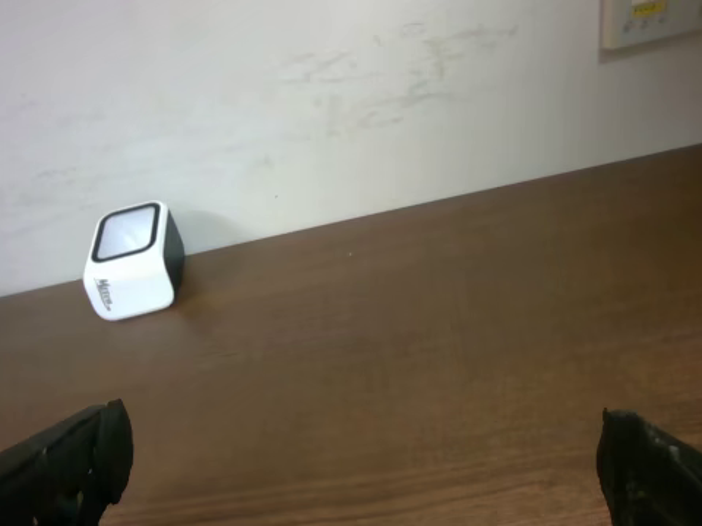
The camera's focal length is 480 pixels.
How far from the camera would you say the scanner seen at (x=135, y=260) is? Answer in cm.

50.7 cm.

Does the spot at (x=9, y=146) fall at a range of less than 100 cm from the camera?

Yes.

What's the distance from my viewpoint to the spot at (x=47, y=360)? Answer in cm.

48.9 cm.

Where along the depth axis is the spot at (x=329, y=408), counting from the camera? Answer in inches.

13.6 in.

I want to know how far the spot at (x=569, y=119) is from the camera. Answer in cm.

59.4 cm.

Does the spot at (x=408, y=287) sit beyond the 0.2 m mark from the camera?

Yes.

